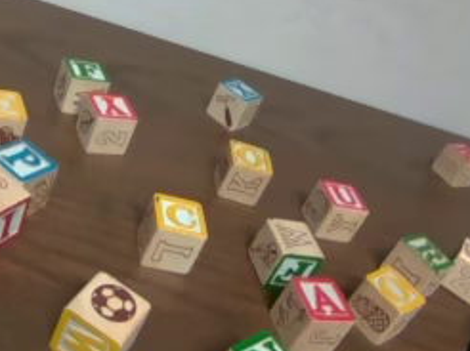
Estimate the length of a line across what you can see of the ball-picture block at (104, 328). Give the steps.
Actual size ≈ 3.2 cm
Edge pixels: (69, 304), (130, 346)
Size in the image = √((130 - 69)² + (346 - 304)²) = 74 px
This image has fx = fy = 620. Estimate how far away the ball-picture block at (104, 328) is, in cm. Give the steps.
Depth = focal length × actual size / size in the image = 620 × 3.2 / 74 = 26.8 cm
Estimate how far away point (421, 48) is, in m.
0.646
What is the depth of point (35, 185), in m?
0.335
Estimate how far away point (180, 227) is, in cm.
34.0
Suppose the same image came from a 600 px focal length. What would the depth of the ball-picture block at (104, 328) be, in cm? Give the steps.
Depth = focal length × actual size / size in the image = 600 × 3.2 / 74 = 25.9 cm
